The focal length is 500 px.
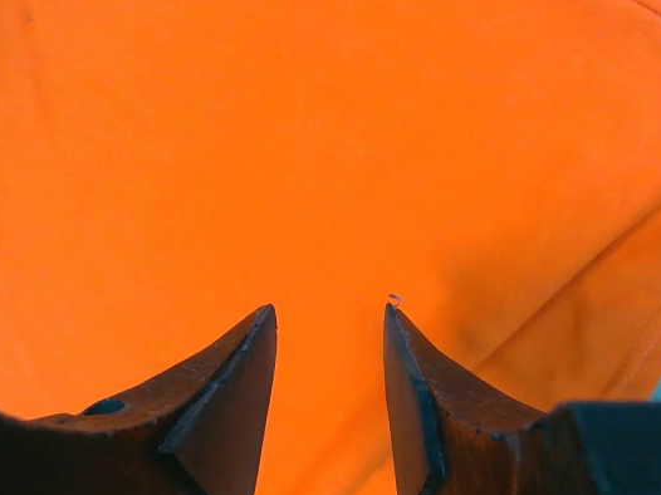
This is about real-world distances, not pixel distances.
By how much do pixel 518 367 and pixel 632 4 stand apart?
162 mm

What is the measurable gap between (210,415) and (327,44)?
0.191 m

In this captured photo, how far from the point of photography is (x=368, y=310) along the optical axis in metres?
0.242

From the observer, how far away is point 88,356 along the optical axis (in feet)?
0.936

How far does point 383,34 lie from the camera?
0.728 ft

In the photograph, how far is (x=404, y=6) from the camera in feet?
0.716

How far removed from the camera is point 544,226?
216 millimetres

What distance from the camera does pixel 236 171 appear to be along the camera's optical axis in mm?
249

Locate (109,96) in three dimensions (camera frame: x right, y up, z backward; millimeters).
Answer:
(-113, 77, -256)

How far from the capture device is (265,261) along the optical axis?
253 millimetres

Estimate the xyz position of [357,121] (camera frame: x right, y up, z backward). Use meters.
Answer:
(0.013, 0.059, -0.230)

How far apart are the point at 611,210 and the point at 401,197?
0.091m

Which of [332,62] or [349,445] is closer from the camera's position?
[332,62]

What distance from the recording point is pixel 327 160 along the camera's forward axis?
237 mm

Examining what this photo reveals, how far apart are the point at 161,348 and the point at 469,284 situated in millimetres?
170

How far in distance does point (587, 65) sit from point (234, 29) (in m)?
0.159

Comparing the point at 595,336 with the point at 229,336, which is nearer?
the point at 229,336

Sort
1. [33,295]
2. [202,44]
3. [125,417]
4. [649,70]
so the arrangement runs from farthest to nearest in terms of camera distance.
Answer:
[33,295] > [202,44] > [649,70] > [125,417]

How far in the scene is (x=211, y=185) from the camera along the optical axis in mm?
253

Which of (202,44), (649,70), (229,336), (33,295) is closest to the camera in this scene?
(229,336)

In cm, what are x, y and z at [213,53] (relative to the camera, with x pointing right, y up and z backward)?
(-5.7, 9.4, -24.1)

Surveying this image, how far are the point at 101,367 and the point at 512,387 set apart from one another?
225mm

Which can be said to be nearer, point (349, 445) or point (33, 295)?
point (349, 445)
